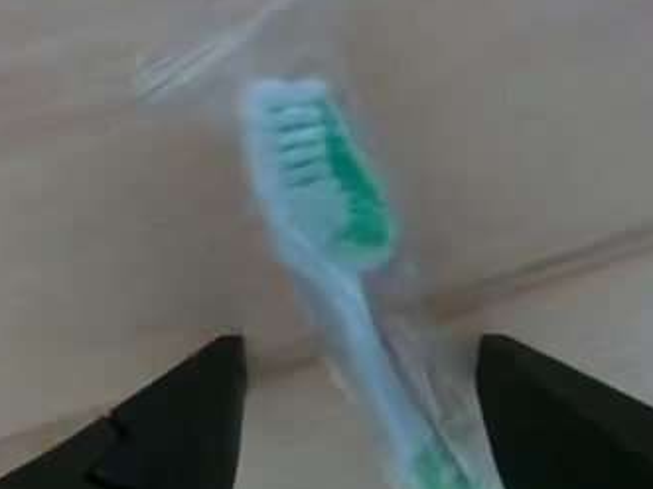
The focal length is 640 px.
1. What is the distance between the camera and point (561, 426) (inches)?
Approximately 3.2 inches.
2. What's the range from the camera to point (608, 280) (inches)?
Roughly 4.6 inches from the viewpoint.
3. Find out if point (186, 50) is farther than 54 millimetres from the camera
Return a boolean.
True
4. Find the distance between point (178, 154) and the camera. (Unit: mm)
106 millimetres from the camera.
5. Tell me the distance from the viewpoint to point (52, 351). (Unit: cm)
It's 11.3 centimetres away.
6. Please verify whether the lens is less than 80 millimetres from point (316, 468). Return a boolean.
False
